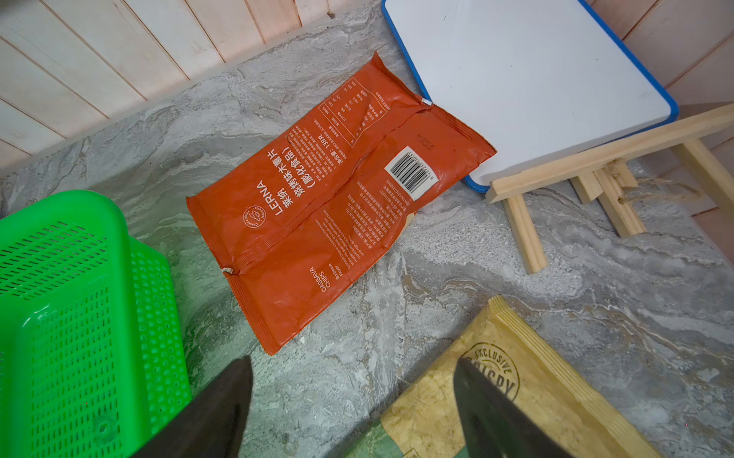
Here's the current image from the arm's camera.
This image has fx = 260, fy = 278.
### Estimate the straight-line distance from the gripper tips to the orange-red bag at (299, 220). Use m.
approx 0.213 m

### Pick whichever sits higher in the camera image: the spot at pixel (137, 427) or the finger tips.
The finger tips are higher in the camera image.

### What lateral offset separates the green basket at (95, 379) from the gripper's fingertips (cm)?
26.8 cm left or so.

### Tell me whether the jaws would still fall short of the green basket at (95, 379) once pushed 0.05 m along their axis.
yes

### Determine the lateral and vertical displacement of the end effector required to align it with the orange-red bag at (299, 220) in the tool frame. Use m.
The gripper should go 0.063 m left and 0.037 m down.

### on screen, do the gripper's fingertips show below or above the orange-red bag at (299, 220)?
The gripper's fingertips appear below the orange-red bag at (299, 220) in the image.

